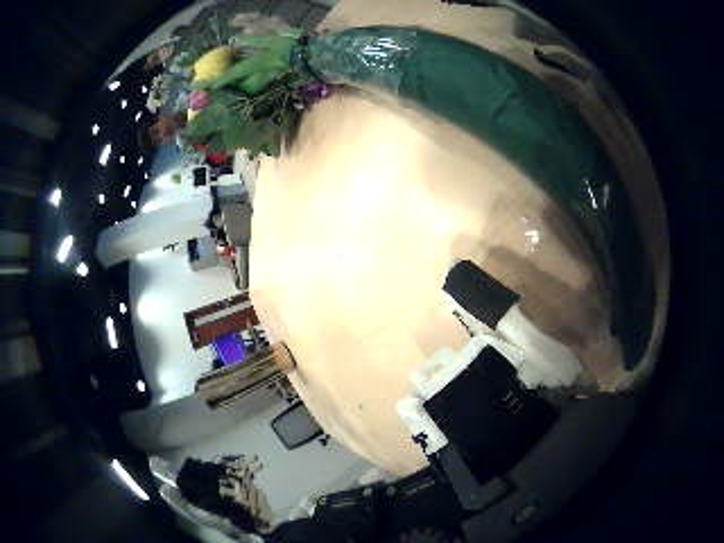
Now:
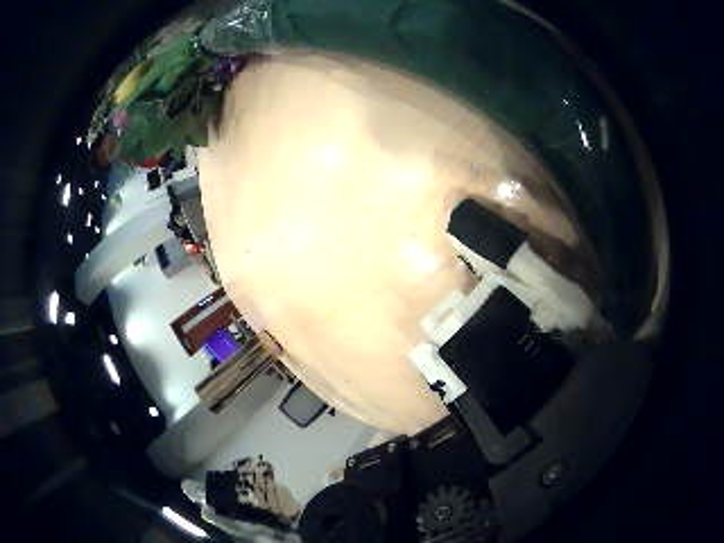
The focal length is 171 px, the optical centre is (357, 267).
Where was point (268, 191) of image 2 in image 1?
[332, 212]
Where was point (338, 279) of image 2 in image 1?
[385, 302]
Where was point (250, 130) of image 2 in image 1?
[323, 154]
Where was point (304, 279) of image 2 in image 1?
[348, 298]
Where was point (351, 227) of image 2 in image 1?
[410, 256]
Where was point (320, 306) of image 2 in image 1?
[356, 326]
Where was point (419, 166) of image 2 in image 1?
[478, 214]
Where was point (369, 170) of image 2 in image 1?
[436, 211]
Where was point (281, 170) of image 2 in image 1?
[351, 197]
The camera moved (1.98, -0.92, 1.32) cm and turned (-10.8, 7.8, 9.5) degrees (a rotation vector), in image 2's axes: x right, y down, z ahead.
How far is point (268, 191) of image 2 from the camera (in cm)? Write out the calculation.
In image 1: (332, 212)
Lens distortion: too large to triangulate
Depth ≈ 12.4 cm
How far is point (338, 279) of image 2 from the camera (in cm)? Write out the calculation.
In image 1: (385, 302)
Lens distortion: small
With the camera's turn undone = (385, 302) rotated by (10.8, -7.8, -9.5) degrees = (364, 266)
Parallax in x = 364 - 338 = 26 px
Pixels from centre = 364 - 357 = 7 px
Depth = (focal length * move right - pixels from centre * move ahead) / parallax = (171 * 1.98 - 7 * 1.32) / 26 = (338.58 - 9.24) / 26 = 329.34 / 26 = 12.7 cm
